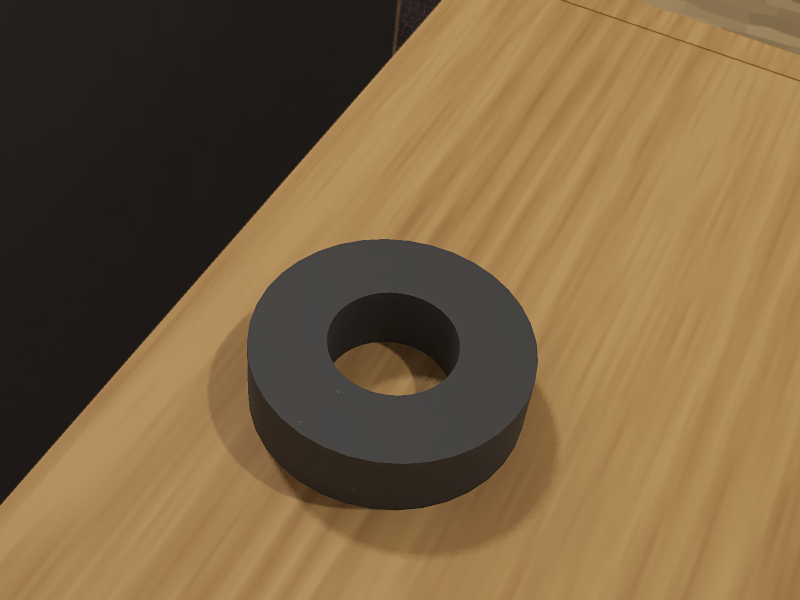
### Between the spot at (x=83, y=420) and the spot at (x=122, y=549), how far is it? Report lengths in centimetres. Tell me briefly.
Roughly 3.7 centimetres.

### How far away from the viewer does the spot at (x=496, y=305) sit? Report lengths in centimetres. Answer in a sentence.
The depth is 28.7 centimetres.

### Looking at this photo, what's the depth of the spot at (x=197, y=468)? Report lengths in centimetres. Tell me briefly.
Close to 27.1 centimetres.

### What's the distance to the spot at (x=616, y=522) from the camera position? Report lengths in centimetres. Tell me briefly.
Estimated at 27.0 centimetres.

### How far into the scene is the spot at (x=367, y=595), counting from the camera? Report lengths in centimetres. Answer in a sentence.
It's 25.3 centimetres away.

